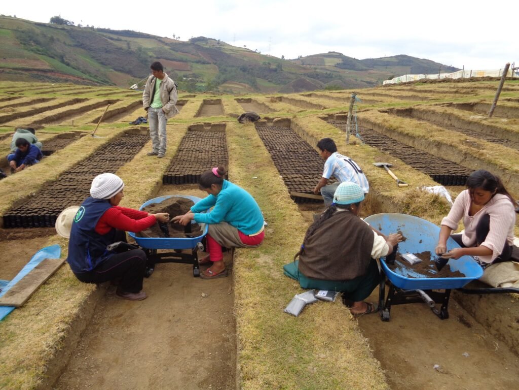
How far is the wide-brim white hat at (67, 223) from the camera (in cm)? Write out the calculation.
Edges: (73, 205), (62, 237)
Physical size ≈ 36.4 cm
Apparent size = √((73 − 62)² + (237 − 205)²) = 34 px
Focal length ≈ 320 px
Distance from the camera = focal length × physical size / apparent size = 320 × 36.4 / 34 = 342.6 cm
